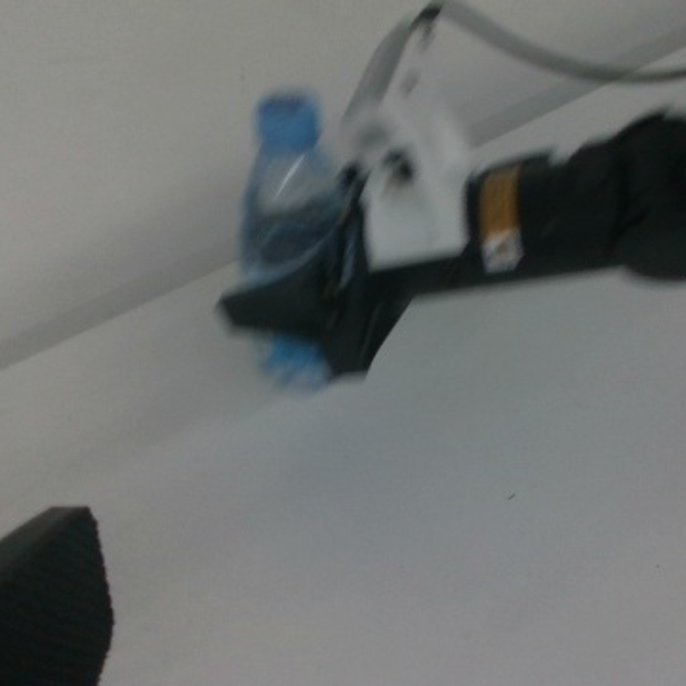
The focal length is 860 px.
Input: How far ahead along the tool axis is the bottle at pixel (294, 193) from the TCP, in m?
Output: 0.328 m
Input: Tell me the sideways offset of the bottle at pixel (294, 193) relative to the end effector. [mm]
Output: left 59 mm
